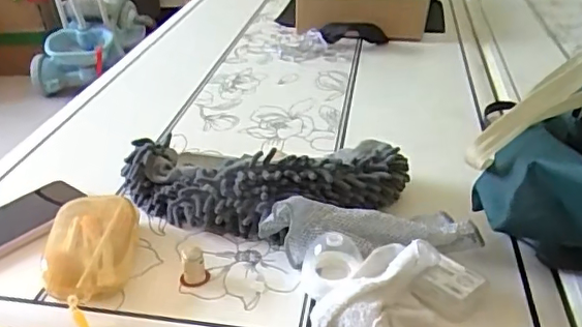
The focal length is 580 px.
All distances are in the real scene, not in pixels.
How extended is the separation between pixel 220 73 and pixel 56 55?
117.8 cm

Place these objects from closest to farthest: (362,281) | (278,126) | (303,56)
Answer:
(362,281), (278,126), (303,56)

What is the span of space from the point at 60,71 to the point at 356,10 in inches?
52.63

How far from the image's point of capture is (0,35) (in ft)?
7.480

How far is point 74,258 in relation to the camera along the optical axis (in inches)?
21.60

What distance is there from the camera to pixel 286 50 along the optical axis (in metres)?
1.145

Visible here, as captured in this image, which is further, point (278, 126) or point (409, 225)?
point (278, 126)

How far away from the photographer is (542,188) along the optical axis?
1.713 feet

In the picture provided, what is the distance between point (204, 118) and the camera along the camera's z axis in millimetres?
907

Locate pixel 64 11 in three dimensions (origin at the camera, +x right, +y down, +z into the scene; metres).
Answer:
(-0.809, -0.539, 2.038)

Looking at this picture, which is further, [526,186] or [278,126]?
[278,126]

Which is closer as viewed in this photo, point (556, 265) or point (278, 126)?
point (556, 265)

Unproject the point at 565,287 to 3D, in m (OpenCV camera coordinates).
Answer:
(0.262, 0.119, 0.563)

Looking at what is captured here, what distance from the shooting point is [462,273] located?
540mm

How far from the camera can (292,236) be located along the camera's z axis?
1.885 feet

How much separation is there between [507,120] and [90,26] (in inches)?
71.49

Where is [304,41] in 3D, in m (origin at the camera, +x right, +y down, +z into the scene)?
(0.027, -0.254, 1.225)

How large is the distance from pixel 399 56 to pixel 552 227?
2.249 feet

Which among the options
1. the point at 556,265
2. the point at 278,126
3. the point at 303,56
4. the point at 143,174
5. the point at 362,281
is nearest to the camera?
the point at 362,281

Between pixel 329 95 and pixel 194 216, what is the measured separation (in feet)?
1.385

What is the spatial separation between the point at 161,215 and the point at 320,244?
0.712 ft

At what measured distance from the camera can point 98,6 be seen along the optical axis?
2024mm

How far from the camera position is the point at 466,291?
1.716 ft
